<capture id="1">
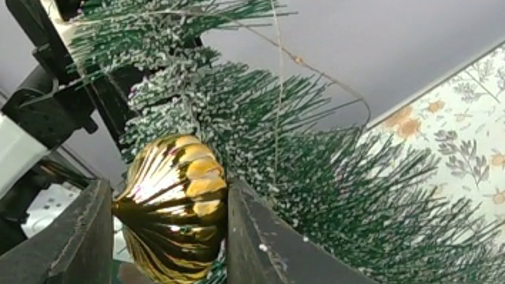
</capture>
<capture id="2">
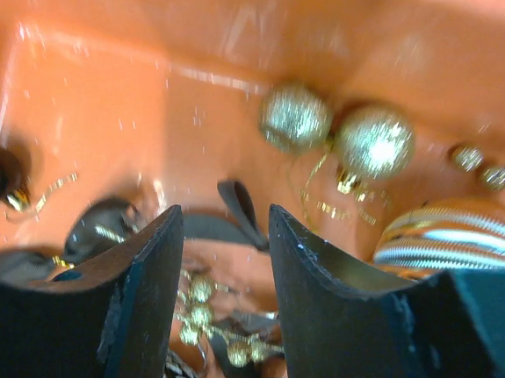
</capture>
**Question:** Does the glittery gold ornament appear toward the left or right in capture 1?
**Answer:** left

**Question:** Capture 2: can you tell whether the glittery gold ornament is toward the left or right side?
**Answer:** right

